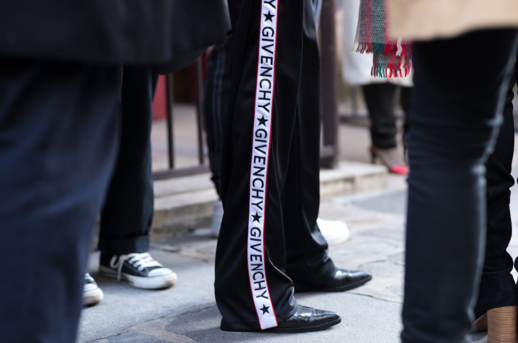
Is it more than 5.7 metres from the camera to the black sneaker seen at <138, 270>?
nope
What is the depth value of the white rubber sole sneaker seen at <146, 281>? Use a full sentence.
The camera's distance to the white rubber sole sneaker seen at <146, 281> comes out to 3.18 metres.
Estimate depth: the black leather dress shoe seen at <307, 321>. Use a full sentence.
The black leather dress shoe seen at <307, 321> lies at roughly 2.79 metres from the camera.
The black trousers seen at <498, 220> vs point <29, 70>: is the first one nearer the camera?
nope
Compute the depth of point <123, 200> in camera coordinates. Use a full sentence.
Point <123, 200> is at a depth of 3.20 metres.
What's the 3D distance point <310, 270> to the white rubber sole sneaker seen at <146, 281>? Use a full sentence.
From point <310, 270> to the white rubber sole sneaker seen at <146, 281> it is 0.51 metres.
